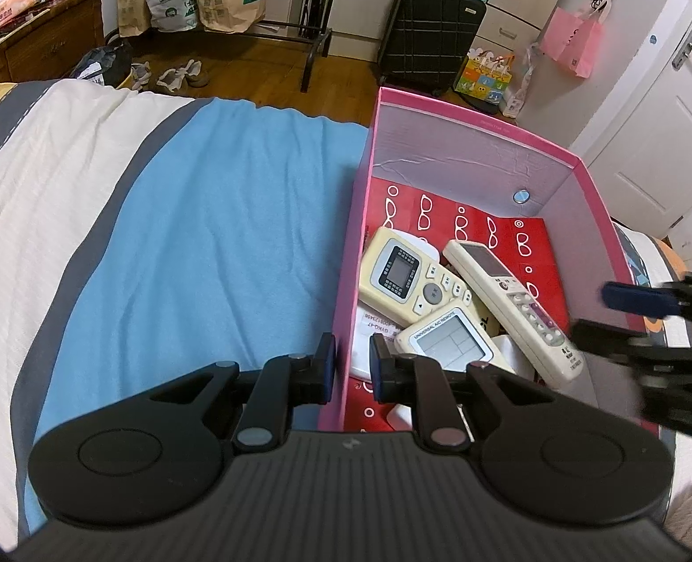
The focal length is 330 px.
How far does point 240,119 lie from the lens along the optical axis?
0.34m

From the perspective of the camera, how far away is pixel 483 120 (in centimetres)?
23.9

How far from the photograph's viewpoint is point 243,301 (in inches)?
9.18

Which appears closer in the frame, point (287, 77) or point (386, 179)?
point (386, 179)

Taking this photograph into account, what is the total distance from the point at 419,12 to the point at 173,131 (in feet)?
3.90

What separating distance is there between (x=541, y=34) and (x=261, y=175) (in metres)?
1.69

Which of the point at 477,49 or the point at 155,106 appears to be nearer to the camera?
the point at 155,106

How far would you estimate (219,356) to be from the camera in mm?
211

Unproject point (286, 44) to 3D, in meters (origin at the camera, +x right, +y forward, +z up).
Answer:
(-0.293, 1.289, 1.137)

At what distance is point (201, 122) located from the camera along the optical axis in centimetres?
31.9

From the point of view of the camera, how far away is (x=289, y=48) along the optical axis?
127.9 cm

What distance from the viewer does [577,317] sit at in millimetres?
235

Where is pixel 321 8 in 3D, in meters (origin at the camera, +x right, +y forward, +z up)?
(-0.114, 1.084, 1.187)

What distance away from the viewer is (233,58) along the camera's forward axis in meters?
1.16

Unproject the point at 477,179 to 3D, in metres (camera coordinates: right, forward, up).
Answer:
(0.126, 0.290, 0.096)

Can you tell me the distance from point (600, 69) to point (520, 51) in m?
0.53

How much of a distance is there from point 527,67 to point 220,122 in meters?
1.59

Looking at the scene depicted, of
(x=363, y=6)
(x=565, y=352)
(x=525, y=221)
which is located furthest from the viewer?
(x=363, y=6)

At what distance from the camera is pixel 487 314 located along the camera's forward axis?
0.23m

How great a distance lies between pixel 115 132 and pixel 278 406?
0.39 meters

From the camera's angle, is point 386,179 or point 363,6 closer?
point 386,179

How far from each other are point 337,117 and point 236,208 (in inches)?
37.96

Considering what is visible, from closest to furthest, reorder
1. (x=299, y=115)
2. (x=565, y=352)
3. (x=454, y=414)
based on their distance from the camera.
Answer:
(x=454, y=414)
(x=565, y=352)
(x=299, y=115)
